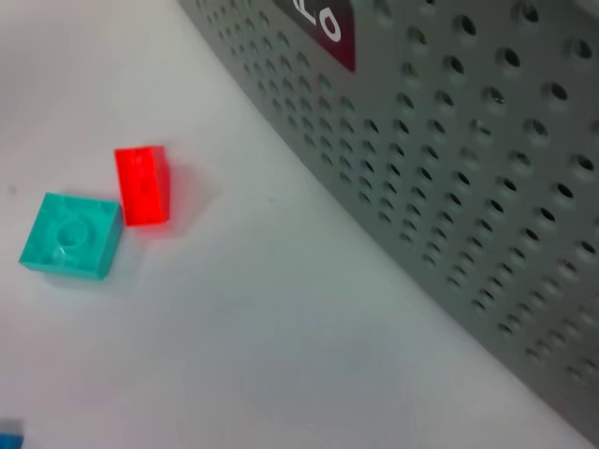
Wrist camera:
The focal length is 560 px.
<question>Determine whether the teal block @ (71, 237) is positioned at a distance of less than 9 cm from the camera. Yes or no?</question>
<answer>No.</answer>
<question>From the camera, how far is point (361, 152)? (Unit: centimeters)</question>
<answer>Approx. 17.1 cm.</answer>
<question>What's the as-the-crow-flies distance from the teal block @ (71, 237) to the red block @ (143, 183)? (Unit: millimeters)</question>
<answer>Approx. 35 mm.</answer>
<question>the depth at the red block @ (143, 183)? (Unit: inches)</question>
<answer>Approx. 8.9 in.</answer>
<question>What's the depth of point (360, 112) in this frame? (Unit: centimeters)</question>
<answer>Approx. 15.5 cm.</answer>
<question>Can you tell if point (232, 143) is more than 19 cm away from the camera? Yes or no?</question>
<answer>Yes.</answer>
